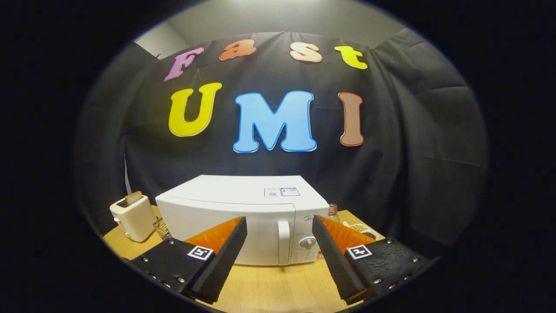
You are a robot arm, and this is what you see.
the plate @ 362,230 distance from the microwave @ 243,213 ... 0.480 m
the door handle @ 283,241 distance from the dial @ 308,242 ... 0.066 m
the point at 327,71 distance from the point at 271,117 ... 0.432 m
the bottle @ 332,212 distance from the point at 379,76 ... 0.930 m
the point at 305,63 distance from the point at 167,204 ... 0.871 m
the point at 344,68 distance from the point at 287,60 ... 0.324 m
